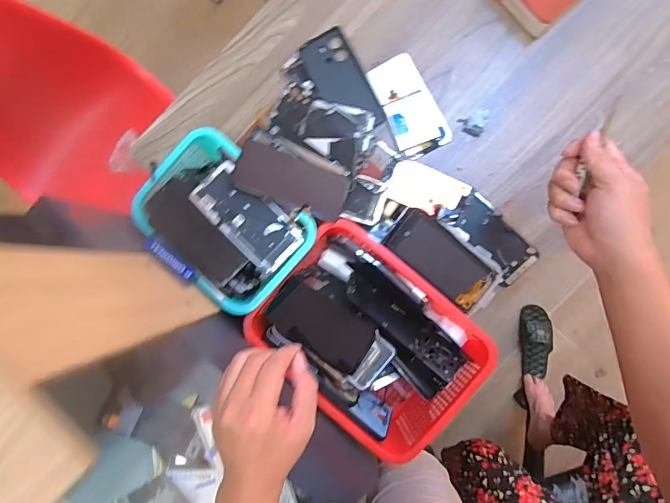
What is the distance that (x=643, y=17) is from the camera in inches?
27.17

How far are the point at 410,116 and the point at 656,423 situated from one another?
1.591 feet

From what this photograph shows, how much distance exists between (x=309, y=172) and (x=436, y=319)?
27.9 centimetres

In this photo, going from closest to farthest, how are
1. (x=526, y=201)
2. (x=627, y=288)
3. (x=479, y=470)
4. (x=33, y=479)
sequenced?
(x=33, y=479)
(x=627, y=288)
(x=526, y=201)
(x=479, y=470)

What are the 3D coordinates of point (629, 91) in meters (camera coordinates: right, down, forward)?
(0.430, -0.233, 0.677)

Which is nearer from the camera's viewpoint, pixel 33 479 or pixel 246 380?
pixel 33 479

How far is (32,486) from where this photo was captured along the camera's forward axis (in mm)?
180

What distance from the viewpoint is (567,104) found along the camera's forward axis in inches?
26.60

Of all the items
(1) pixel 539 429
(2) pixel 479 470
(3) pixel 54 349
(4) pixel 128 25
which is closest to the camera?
(3) pixel 54 349

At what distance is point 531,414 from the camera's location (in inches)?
48.90

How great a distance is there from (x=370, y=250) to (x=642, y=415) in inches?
13.22

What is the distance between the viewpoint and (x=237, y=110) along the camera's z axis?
0.682 meters

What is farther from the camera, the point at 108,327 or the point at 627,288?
the point at 627,288

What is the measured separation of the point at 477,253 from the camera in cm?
62.2

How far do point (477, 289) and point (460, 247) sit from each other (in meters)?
0.067

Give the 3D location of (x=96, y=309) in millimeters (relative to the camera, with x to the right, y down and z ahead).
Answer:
(-190, 47, 320)

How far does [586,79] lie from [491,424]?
43.16 inches

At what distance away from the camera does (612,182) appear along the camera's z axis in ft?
1.522

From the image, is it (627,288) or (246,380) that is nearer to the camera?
(246,380)

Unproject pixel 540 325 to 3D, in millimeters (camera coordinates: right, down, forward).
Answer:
(627, 232, 1353)

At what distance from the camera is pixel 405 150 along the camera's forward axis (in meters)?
0.674

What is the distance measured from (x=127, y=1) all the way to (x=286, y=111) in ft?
3.959

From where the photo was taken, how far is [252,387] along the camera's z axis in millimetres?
375
